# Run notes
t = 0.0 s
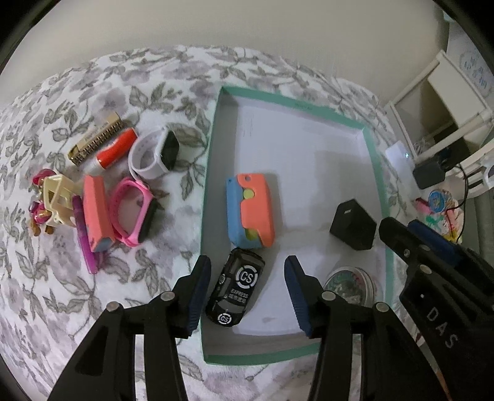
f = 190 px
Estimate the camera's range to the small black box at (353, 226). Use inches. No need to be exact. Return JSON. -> {"value_in": 7}
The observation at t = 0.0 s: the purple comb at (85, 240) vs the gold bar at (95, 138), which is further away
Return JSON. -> {"value": "gold bar"}
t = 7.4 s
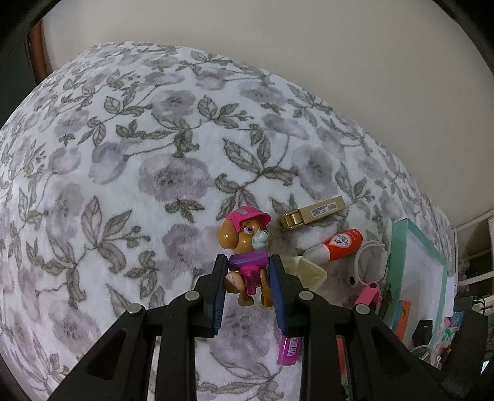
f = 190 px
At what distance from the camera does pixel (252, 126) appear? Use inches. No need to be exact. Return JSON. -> {"value_in": 9}
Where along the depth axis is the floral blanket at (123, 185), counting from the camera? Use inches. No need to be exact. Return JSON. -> {"value_in": 6}
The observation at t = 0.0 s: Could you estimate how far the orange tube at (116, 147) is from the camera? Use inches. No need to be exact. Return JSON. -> {"value_in": 6}
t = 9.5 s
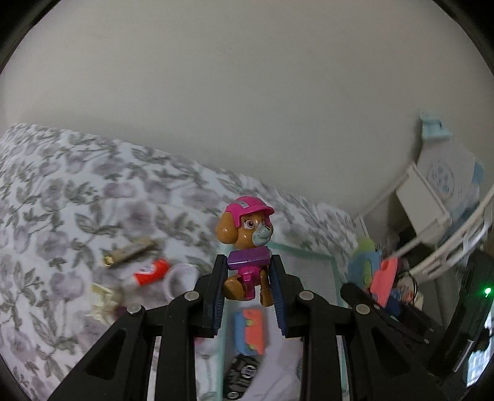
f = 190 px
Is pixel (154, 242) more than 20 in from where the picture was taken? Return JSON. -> {"value": false}
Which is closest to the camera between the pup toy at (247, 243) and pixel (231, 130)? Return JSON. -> {"value": "pup toy at (247, 243)"}
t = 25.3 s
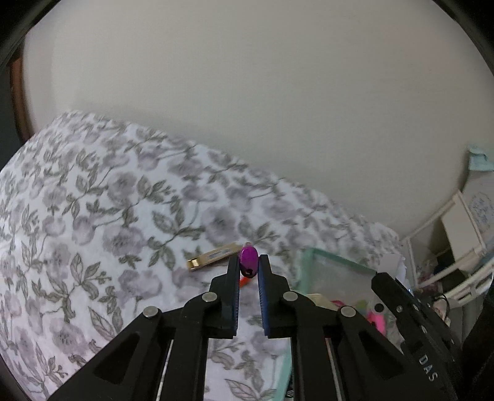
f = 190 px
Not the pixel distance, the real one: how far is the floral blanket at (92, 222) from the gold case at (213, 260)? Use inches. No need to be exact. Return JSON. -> {"value_in": 9}
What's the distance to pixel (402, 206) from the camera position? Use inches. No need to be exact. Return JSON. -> {"value_in": 17}
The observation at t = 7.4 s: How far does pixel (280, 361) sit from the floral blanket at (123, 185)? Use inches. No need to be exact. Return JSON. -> {"value_in": 9}
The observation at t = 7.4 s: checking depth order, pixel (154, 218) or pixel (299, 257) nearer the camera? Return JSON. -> {"value": "pixel (299, 257)"}
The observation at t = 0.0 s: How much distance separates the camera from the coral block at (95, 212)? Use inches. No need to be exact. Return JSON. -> {"value_in": 5}
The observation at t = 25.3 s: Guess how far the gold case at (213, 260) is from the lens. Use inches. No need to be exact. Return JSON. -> {"value_in": 10}
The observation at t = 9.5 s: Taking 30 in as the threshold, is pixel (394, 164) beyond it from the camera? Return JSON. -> {"value": false}
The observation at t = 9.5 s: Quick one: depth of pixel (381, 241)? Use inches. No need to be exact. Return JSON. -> {"value_in": 28}
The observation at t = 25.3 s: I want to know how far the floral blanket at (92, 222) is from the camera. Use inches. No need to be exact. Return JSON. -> {"value_in": 10}
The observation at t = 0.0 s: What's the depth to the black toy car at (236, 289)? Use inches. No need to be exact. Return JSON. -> {"value_in": 6}
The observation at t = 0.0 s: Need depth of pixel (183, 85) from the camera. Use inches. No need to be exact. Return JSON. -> {"value_in": 8}
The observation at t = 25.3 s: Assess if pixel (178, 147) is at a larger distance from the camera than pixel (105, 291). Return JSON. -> {"value": true}
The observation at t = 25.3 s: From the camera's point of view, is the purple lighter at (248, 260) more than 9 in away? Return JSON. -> {"value": false}
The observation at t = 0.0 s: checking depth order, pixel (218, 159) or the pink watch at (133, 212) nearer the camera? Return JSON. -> {"value": "pink watch at (133, 212)"}
